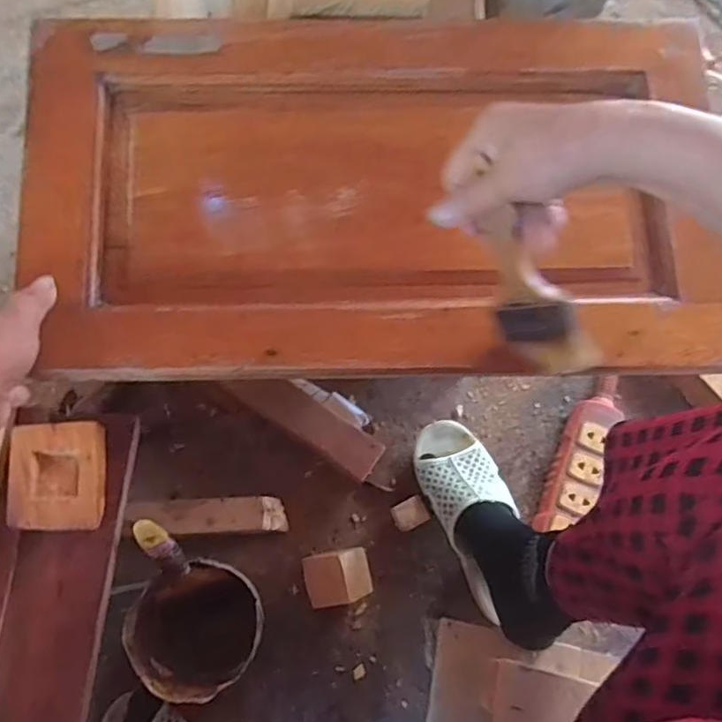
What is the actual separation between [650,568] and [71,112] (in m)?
0.565

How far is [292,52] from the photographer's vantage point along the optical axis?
1.801ft

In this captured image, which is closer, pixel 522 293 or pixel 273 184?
pixel 522 293

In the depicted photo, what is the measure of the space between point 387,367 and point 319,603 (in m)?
0.276

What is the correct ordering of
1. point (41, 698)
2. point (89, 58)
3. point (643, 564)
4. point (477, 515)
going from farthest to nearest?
point (477, 515) → point (89, 58) → point (41, 698) → point (643, 564)

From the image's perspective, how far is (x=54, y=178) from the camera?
48.8cm

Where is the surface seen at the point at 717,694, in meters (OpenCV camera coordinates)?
(0.175, 0.165, 0.282)

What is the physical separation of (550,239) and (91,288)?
35.1 centimetres

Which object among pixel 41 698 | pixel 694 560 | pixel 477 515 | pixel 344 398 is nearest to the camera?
pixel 694 560

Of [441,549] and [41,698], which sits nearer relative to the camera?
[41,698]

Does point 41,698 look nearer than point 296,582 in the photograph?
Yes

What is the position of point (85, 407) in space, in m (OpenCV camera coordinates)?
(-0.311, 0.053, 0.632)

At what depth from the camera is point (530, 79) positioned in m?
0.565

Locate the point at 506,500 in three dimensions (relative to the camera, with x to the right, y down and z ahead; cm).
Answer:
(15.8, 15.4, 63.4)

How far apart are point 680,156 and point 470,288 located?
0.651ft

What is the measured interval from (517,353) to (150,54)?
416mm

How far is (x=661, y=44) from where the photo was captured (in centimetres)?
57.3

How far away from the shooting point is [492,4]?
0.652 m

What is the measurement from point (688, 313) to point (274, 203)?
1.178 feet

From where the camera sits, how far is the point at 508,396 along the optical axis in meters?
0.727

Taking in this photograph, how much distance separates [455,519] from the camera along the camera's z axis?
60.9 centimetres

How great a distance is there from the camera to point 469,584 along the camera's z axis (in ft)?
2.069

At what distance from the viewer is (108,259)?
1.569 feet
